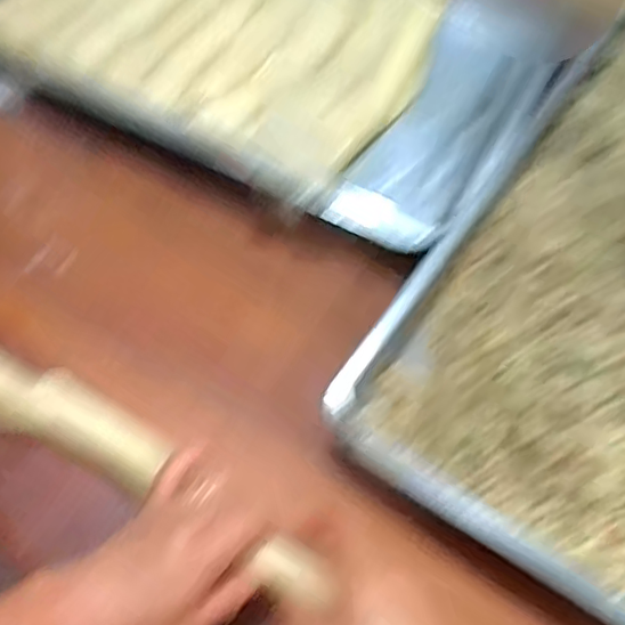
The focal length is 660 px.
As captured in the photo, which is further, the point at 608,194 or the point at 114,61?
the point at 114,61

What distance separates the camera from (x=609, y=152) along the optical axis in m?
0.60

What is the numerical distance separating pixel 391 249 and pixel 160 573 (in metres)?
0.32

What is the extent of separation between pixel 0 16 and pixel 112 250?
1.173 feet

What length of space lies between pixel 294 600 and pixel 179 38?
585 mm

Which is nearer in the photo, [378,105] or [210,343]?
[210,343]

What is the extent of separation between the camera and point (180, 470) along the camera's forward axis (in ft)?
1.41

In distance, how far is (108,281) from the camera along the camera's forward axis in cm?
56.4

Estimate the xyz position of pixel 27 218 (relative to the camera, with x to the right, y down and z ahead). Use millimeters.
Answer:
(-267, -88, 593)

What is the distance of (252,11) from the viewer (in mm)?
737

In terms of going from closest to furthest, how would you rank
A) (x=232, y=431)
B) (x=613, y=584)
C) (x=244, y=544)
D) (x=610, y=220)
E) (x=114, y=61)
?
1. (x=244, y=544)
2. (x=613, y=584)
3. (x=232, y=431)
4. (x=610, y=220)
5. (x=114, y=61)

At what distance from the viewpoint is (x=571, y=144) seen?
0.61 m

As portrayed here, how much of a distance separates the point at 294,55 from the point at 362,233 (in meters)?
0.26

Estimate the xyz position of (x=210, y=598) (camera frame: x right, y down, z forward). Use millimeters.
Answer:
(-61, 168, 378)

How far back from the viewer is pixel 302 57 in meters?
0.70

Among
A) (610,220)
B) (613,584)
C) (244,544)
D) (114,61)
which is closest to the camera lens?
(244,544)

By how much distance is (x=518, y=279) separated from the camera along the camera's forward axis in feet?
1.79

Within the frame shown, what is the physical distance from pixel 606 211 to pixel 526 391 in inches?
7.24

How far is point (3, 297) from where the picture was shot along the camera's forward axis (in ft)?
1.79

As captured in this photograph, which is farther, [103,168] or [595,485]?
[103,168]

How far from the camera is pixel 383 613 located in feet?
1.14

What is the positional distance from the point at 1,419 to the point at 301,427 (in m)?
0.23

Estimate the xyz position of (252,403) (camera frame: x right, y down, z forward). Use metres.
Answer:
(-0.049, 0.072, 0.518)
